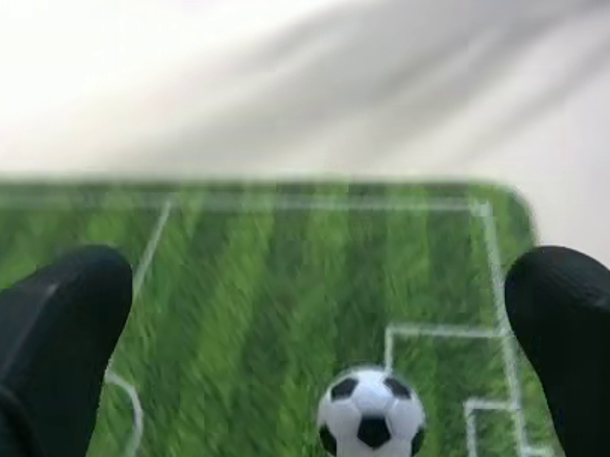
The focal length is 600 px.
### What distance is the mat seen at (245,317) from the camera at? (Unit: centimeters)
Around 16.1 cm

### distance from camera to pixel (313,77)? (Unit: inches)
Around 10.4 in

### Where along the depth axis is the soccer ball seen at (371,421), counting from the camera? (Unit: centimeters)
Around 11.5 cm

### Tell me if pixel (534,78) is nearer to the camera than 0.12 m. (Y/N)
N

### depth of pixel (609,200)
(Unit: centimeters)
Around 18.0 cm

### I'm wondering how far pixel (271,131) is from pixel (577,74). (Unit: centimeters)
Around 12.1 cm

